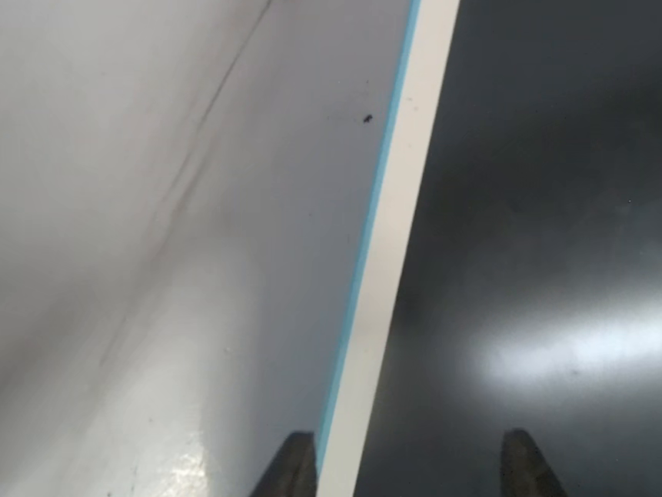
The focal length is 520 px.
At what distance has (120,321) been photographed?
0.459 ft

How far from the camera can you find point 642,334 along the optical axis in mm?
118

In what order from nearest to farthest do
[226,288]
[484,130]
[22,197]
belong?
[484,130] → [22,197] → [226,288]

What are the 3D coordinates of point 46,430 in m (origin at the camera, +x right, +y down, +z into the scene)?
(-0.061, 0.036, 0.132)

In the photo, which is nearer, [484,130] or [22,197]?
[484,130]

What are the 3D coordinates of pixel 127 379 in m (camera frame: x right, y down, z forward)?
(-0.048, 0.029, 0.141)

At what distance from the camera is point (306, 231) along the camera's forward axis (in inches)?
6.73

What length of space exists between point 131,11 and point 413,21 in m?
0.078

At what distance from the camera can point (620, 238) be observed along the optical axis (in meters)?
0.113

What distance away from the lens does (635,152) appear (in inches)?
4.29

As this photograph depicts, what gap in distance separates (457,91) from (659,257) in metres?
0.062

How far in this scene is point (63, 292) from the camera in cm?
13.3

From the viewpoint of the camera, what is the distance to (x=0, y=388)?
0.416 feet

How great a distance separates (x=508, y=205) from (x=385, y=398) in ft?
0.156

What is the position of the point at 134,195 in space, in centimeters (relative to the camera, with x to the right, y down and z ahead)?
(-4.8, -1.4, 14.0)

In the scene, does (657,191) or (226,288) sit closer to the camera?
(657,191)

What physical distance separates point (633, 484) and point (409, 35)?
0.378 ft

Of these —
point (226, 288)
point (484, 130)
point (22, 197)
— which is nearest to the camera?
point (484, 130)

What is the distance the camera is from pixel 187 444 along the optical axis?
0.150 metres

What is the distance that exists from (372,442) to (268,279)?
61 millimetres

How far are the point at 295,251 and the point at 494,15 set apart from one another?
0.305ft

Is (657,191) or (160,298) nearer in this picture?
(657,191)

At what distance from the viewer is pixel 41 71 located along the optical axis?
12.8cm
